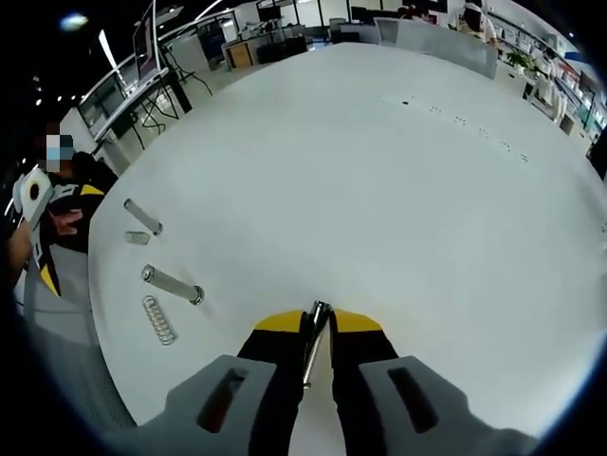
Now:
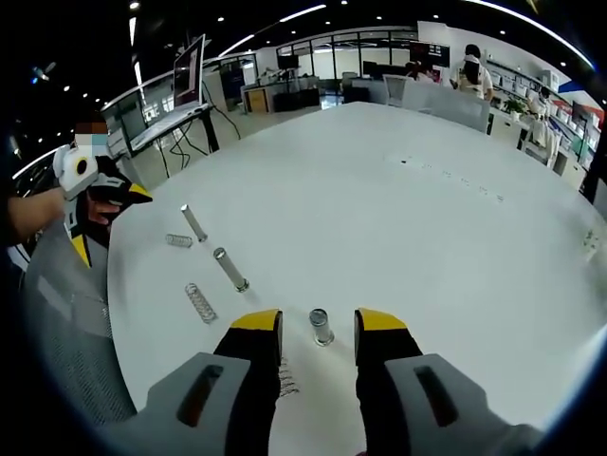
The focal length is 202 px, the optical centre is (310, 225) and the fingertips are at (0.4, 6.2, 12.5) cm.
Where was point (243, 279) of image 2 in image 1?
[196, 290]
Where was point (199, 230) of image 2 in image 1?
[151, 222]
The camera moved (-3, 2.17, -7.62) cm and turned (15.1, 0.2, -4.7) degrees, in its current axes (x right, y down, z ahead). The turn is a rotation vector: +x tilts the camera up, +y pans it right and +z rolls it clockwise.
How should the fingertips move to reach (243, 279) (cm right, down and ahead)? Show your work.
Same point in image 1: (196, 290)
Lens distortion: too large to triangulate
Depth by eye ≈ 19.4 cm
Right of the camera ≈ -6.9 cm
Down from the camera ≈ 5.6 cm
Offset = (right, down, depth) - fingertips = (-6.9, 5.6, 19.4) - (0.4, 6.2, 12.5) = (-7.3, -0.6, 6.9) cm
Between the fingers? no
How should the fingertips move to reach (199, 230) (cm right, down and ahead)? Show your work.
Same point in image 1: (151, 222)
Lens distortion: too large to triangulate
Depth by eye ≈ 25.1 cm
Right of the camera ≈ -15.5 cm
Down from the camera ≈ 0.7 cm
Offset = (right, down, depth) - fingertips = (-15.5, 0.7, 25.1) - (0.4, 6.2, 12.5) = (-15.9, -5.5, 12.6) cm
Between the fingers? no
